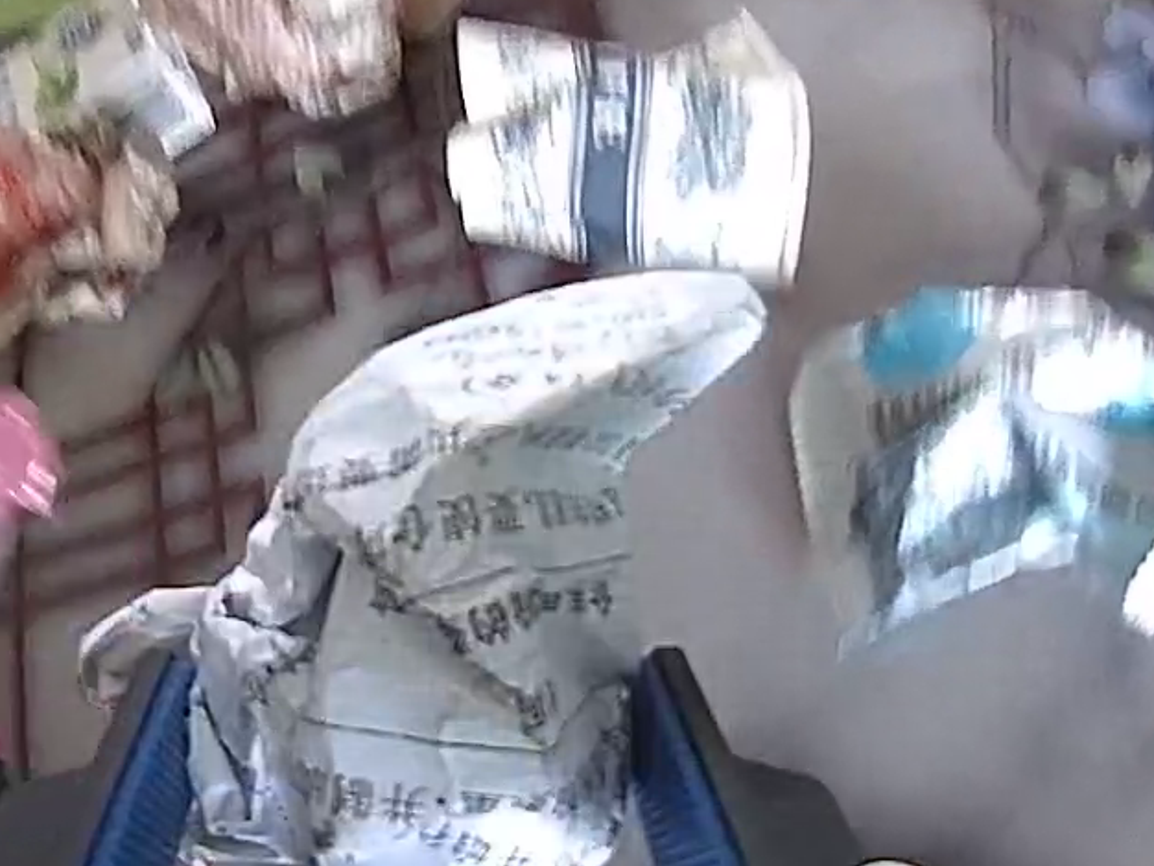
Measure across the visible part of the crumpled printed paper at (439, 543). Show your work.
Actual size ≈ 4.6 cm
Edges: (310, 413), (626, 731)
Size in pixels = √((626 - 310)² + (731 - 413)²) = 448 px
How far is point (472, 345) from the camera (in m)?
0.117
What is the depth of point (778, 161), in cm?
23.5
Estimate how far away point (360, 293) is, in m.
0.306
